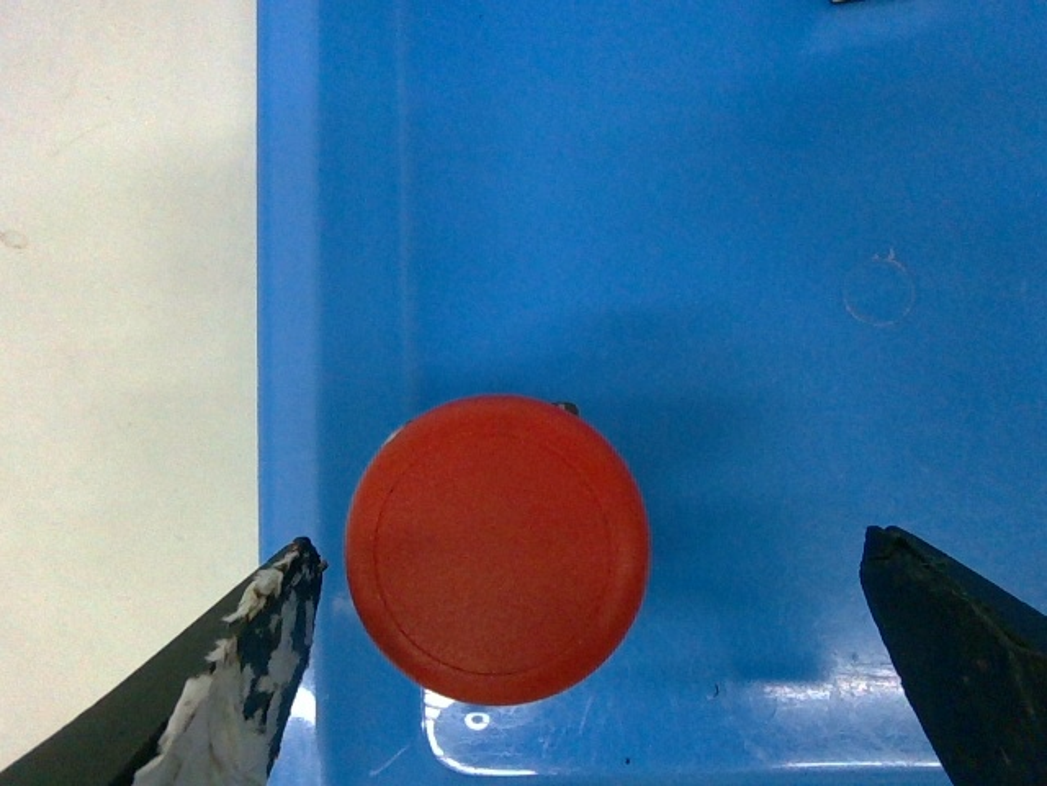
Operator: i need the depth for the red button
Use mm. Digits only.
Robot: 82
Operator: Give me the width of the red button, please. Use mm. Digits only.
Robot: 38
